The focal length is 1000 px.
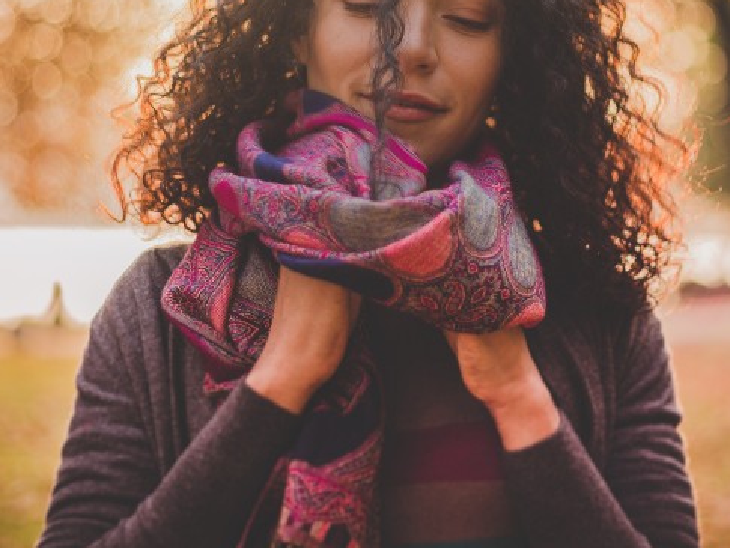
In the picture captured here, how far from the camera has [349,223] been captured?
1.54 metres

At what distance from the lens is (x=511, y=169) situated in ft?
6.69

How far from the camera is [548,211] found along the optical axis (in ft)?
6.47

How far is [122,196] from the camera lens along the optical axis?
2.13m

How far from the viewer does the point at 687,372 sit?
16758mm

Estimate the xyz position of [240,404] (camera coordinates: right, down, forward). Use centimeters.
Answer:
(-19, 20, 157)

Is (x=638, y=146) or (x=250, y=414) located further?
(x=638, y=146)

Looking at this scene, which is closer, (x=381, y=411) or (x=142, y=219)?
(x=381, y=411)

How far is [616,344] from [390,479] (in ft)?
1.76

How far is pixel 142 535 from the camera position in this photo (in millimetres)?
1582

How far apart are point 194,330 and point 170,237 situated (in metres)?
0.50

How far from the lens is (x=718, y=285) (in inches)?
1650

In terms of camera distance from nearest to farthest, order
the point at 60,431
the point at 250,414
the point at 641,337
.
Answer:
the point at 250,414, the point at 641,337, the point at 60,431

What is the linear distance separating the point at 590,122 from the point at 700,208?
0.99 metres

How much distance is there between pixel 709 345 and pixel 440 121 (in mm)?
20852

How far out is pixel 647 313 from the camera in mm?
1999

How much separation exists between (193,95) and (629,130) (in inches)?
35.4

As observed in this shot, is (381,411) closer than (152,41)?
Yes

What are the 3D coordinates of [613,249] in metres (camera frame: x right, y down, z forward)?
(0.49, -0.05, 1.96)

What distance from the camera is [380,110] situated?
1661 mm

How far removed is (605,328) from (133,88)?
1.12m

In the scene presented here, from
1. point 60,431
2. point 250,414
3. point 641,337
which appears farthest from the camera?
point 60,431

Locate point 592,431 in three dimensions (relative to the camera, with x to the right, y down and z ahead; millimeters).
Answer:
(419, 290, 1834)
